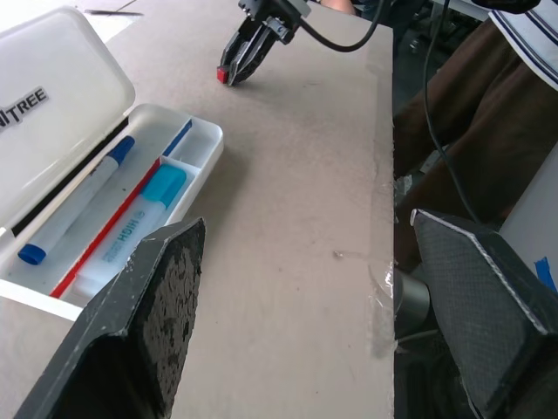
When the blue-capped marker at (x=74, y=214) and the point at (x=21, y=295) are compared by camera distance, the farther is the blue-capped marker at (x=74, y=214).
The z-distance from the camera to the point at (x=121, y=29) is 0.406 metres.
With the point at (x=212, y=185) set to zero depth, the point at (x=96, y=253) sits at -0.070 metres.
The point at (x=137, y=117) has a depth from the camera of 0.306 metres.
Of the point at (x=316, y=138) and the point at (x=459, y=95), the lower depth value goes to the point at (x=316, y=138).
